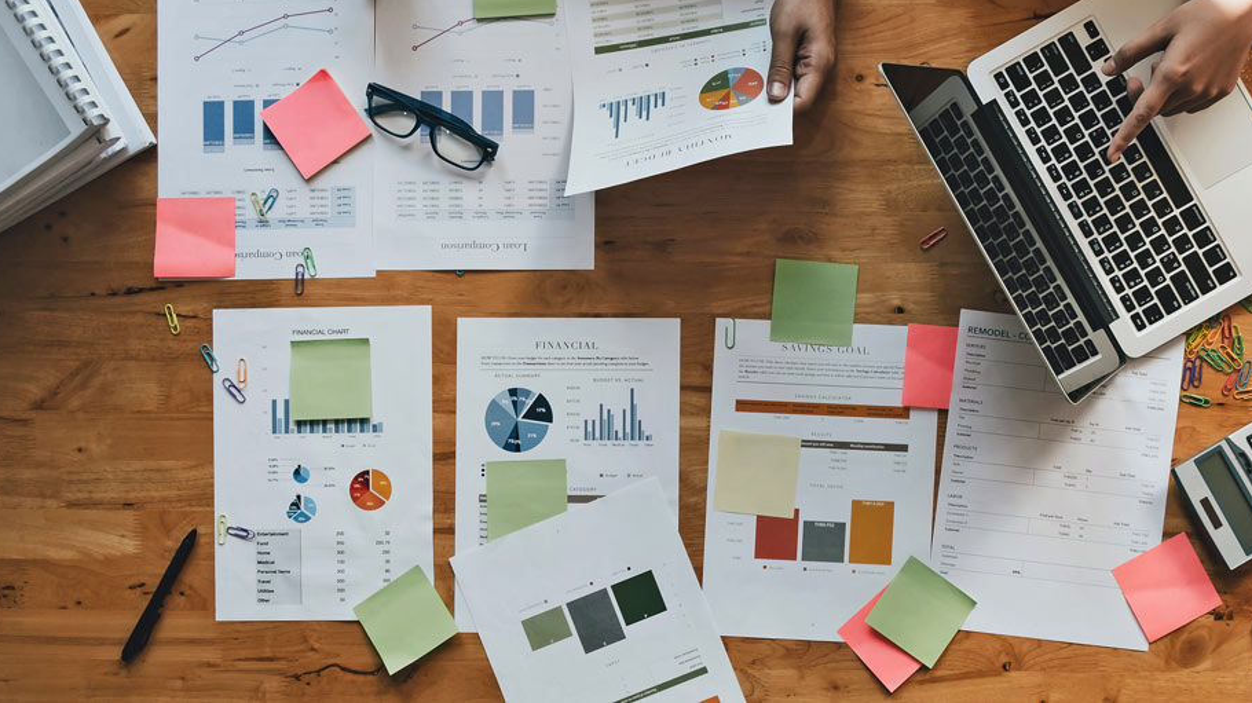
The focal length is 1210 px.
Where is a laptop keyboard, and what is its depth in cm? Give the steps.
Position in the image: (1120, 191)
Edge pixels: (1038, 48), (1186, 303)
Span in the image = sqrt((1186 - 1038)^2 + (303 - 48)^2) = 295 px
Physical span ≈ 26.9 cm
Depth = focal length * physical span / span in the image = 1210 * 26.9 / 295 = 110.3 cm
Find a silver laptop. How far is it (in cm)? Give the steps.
Position in the image: (1095, 209)
Edge pixels: (885, 63), (1241, 299)
Span in the image = sqrt((1241 - 885)^2 + (299 - 63)^2) = 427 px
Physical span ≈ 39.0 cm
Depth = focal length * physical span / span in the image = 1210 * 39.0 / 427 = 110.5 cm
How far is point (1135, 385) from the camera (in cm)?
114.3
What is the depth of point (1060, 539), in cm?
115.1
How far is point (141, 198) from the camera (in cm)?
118.1
